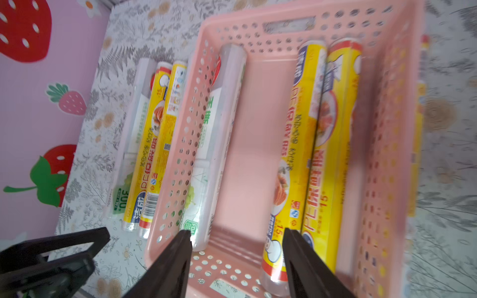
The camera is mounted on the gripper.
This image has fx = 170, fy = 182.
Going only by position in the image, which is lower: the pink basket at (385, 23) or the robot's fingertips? the robot's fingertips
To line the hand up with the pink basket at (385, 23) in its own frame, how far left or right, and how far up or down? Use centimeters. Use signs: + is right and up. (17.0, 12.0)
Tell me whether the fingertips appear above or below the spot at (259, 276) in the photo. above
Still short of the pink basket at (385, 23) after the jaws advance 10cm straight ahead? yes
